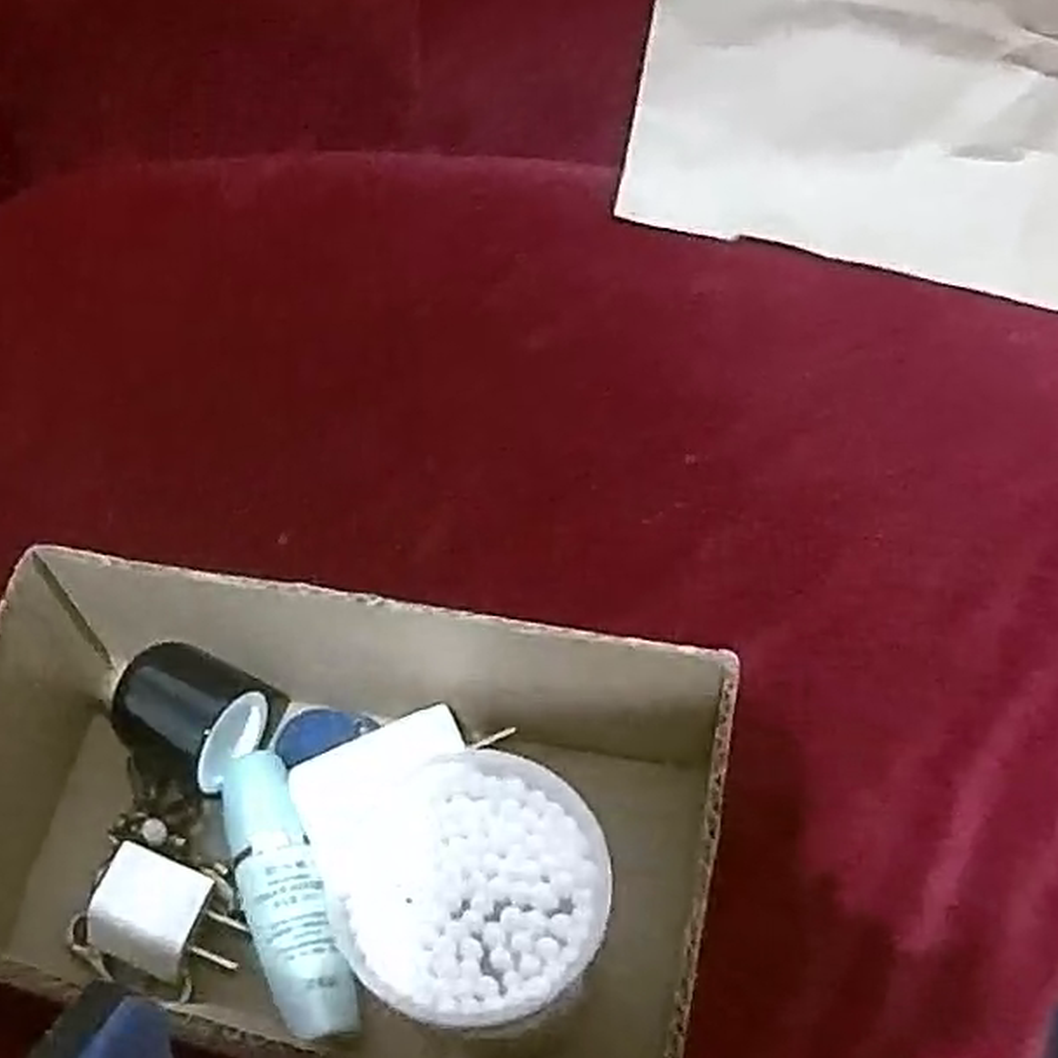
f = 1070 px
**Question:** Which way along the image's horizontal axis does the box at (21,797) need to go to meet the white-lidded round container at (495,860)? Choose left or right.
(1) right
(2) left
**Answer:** 1

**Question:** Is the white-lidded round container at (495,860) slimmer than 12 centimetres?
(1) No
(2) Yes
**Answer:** 2

